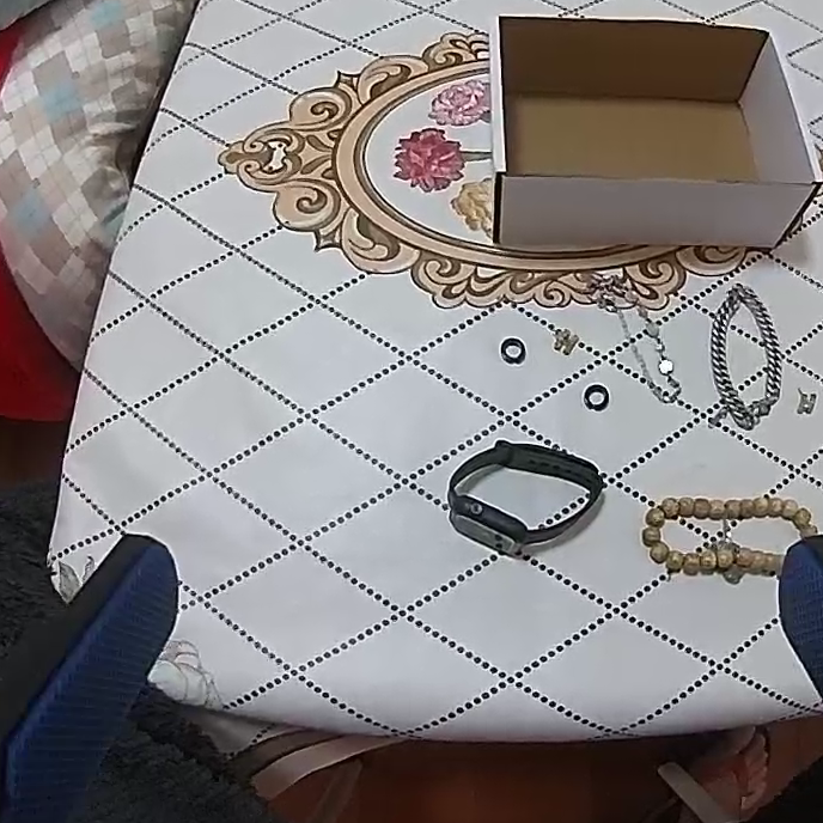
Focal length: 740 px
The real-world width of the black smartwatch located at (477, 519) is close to 7 centimeters.
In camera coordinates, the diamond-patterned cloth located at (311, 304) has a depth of 41 centimeters.
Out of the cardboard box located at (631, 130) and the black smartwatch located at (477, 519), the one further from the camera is the cardboard box.
